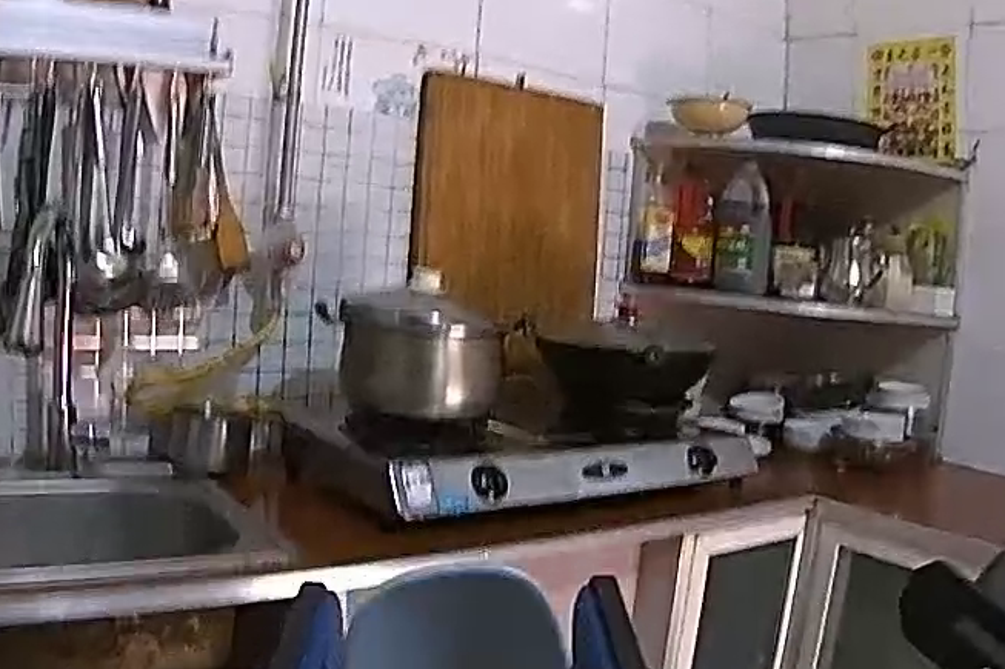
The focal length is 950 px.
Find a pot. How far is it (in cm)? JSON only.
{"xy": [424, 359], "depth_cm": 131.1}
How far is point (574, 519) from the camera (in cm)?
132.0
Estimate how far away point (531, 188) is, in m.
1.834
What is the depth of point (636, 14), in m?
1.962
